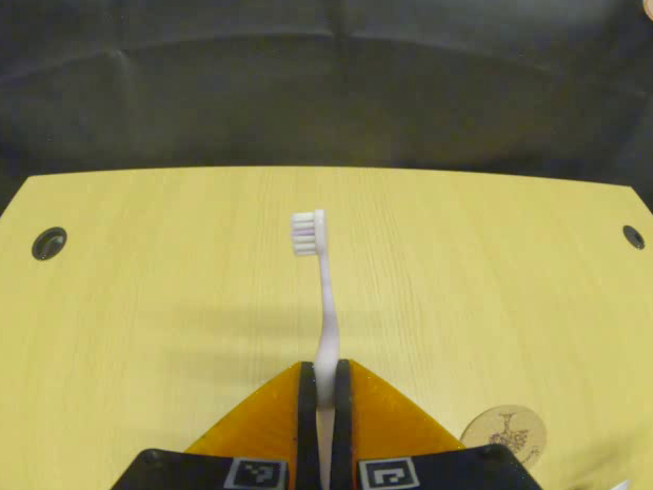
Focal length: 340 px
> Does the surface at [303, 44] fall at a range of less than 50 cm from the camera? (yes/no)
Yes
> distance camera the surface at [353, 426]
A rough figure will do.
It's about 9 cm away.
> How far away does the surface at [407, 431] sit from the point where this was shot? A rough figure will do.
Looks like 9 cm.
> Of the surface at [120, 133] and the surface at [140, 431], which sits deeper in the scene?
Looks like the surface at [120, 133].
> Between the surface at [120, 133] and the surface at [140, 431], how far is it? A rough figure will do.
About 43 cm.
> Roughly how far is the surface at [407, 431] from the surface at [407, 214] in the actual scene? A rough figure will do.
Roughly 32 cm.
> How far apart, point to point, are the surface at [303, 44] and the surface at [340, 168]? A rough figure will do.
Roughly 19 cm.
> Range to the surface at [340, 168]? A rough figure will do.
Somewhere near 43 cm.
